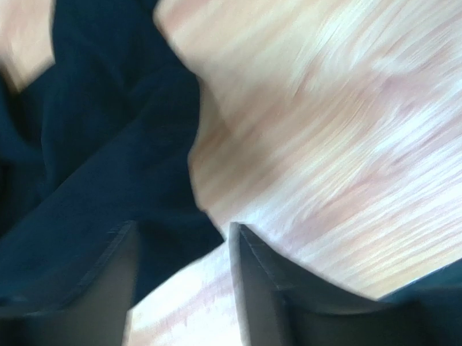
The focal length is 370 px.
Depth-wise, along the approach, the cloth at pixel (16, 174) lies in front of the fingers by 0.16 meters.
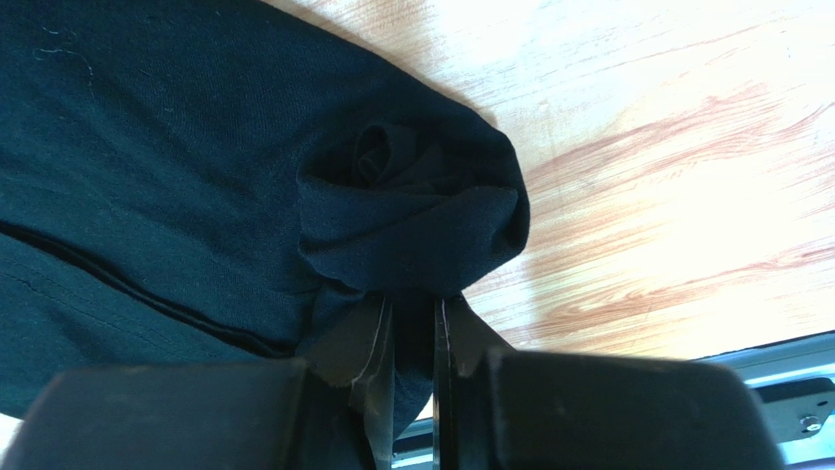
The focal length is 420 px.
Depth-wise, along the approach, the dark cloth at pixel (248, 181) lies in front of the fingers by 0.02 meters.
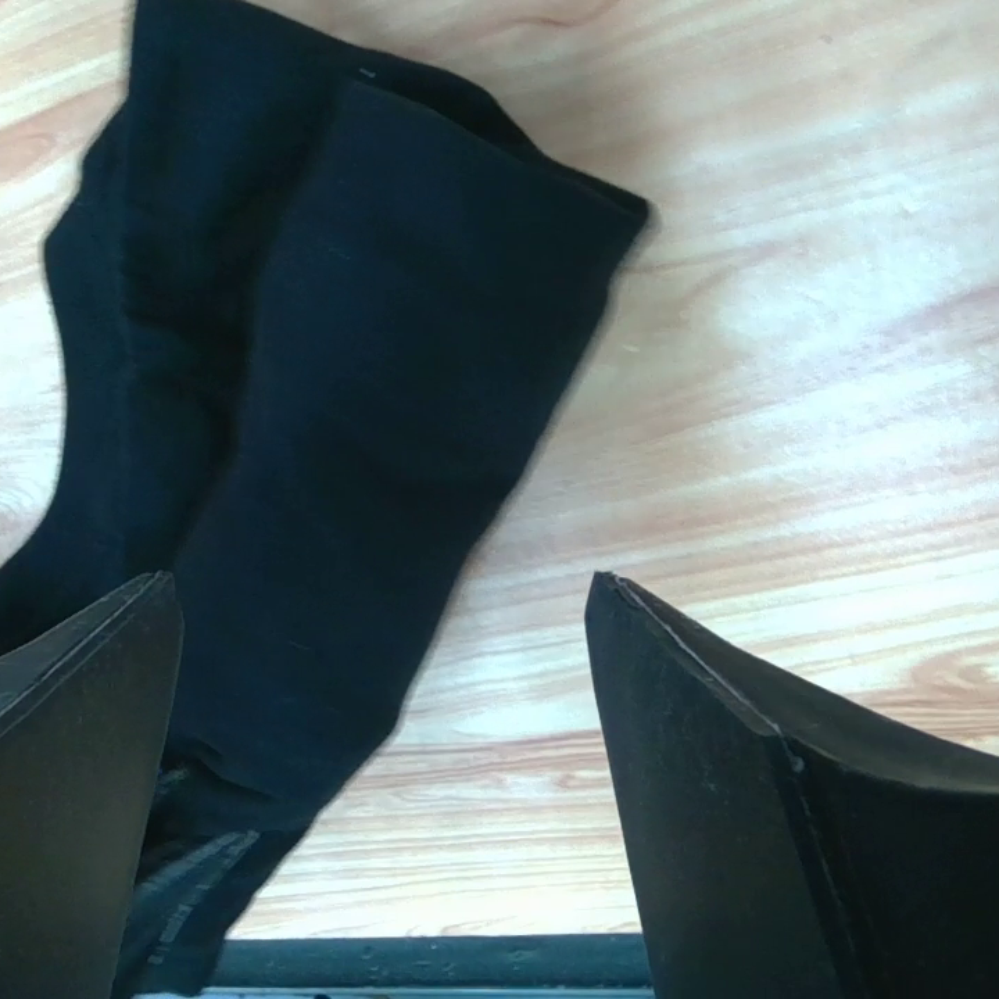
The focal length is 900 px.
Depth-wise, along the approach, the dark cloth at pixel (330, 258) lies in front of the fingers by 0.09 meters.
